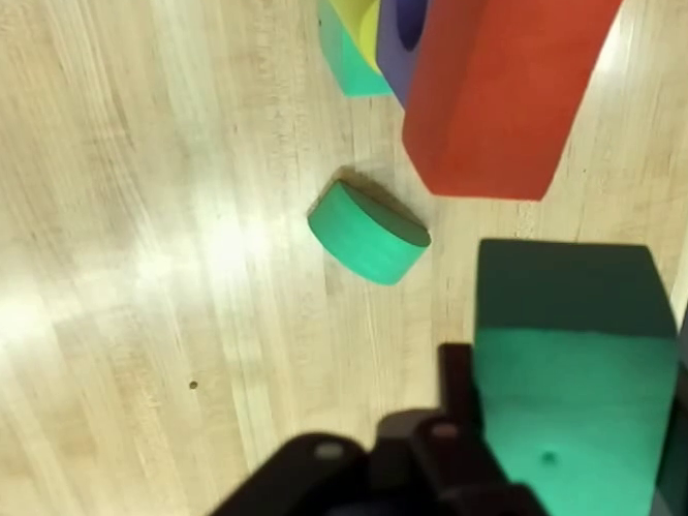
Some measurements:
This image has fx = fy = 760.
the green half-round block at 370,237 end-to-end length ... 2.9 in
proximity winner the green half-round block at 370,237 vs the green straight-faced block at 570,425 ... The green straight-faced block
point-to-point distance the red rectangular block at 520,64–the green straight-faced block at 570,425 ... 3.8 in
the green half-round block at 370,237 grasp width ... 1.9 in
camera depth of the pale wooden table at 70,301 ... 19.6 in
